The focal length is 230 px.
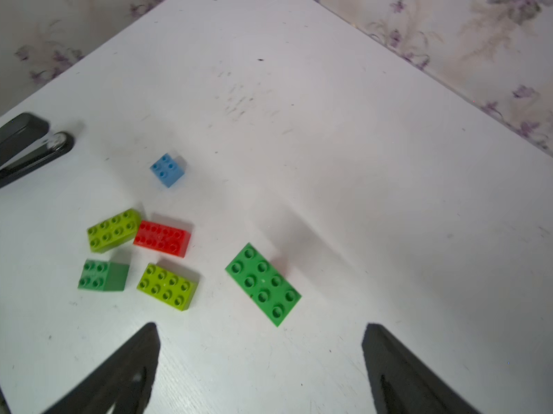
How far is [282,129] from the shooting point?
0.364 metres

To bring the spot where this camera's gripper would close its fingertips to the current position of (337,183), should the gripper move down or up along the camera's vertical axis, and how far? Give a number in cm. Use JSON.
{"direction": "up", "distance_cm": 8.2}

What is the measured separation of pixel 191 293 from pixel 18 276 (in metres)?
0.245

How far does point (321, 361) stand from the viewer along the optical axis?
0.894 ft

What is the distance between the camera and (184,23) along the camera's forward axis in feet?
1.412

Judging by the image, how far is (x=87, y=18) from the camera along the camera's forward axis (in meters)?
0.416

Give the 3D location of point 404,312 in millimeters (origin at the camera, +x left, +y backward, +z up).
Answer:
(-151, -291, -117)

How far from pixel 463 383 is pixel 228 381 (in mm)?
258

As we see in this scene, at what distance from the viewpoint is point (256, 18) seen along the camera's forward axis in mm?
436

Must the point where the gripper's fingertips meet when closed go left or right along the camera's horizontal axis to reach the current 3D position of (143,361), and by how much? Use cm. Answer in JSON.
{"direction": "left", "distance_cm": 4.3}

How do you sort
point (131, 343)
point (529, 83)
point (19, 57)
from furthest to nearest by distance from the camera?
point (19, 57) > point (529, 83) > point (131, 343)

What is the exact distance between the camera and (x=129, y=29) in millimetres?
425

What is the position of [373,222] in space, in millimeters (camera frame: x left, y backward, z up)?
(-128, -323, -19)

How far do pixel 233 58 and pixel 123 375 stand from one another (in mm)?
448

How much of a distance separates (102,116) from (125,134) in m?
0.058

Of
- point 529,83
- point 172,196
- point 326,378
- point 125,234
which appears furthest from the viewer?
point 529,83

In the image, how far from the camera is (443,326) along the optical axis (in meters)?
0.288

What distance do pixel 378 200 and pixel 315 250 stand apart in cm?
11.1

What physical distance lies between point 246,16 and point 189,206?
362 mm

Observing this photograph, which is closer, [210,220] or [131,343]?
[131,343]

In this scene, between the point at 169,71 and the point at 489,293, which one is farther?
the point at 169,71

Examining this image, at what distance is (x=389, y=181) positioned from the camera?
34.2cm

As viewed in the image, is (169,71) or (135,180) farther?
(169,71)

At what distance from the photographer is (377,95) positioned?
38.7 centimetres

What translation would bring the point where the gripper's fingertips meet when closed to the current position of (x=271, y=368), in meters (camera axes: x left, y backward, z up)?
(-0.001, -0.173, -0.123)

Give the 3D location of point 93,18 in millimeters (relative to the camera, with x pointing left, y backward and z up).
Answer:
(357, -422, 342)

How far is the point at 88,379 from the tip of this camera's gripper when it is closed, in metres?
0.057
